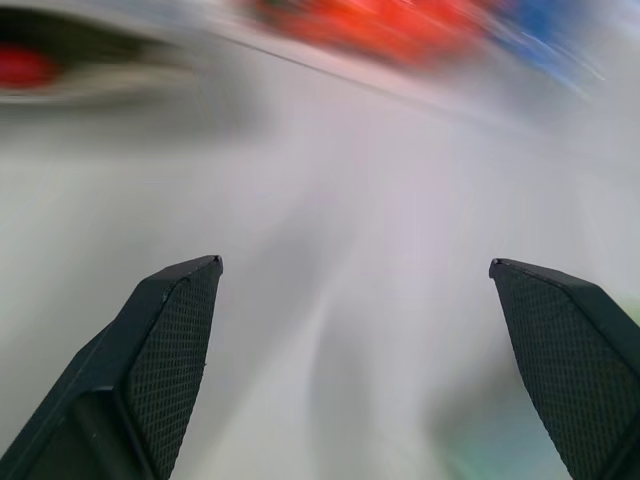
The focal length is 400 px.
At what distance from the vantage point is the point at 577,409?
0.224 ft

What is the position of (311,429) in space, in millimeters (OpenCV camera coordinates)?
(-1, 68, 140)

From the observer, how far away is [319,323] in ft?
0.536

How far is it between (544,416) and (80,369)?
0.277 ft

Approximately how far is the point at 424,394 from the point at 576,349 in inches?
3.67

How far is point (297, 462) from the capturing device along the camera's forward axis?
0.132 metres

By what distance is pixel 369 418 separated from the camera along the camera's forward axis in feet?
0.479

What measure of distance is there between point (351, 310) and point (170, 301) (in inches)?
4.29

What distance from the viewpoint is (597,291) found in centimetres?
7.2

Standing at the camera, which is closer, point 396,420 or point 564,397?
point 564,397

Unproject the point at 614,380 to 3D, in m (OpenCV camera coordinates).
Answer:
(0.047, 0.022, 0.061)

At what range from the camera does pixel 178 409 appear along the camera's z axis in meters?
0.072

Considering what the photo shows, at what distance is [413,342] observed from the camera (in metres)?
0.163

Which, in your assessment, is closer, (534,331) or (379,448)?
(534,331)

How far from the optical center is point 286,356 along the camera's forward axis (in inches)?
6.03

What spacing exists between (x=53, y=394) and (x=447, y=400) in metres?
0.136

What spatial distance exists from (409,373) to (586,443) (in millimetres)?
93

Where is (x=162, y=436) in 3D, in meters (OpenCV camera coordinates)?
(-0.026, 0.033, 0.066)

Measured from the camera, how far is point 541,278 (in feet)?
0.265

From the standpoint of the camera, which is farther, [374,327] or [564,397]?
[374,327]

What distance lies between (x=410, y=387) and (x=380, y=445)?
25 millimetres
